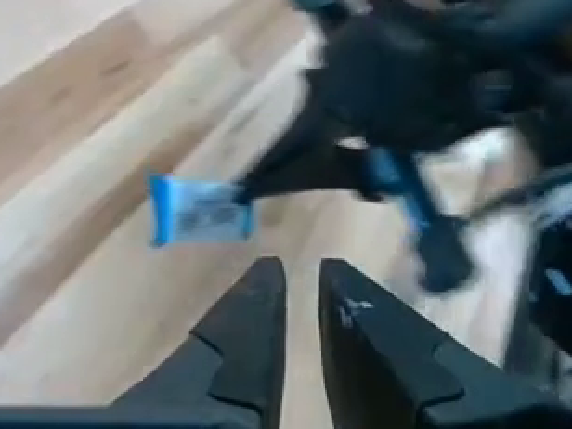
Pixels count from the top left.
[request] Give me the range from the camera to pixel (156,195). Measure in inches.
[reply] 11.1 inches
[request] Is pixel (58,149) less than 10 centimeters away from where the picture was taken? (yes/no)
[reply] No
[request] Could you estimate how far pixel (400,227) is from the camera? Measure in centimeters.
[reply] 48.0 centimeters
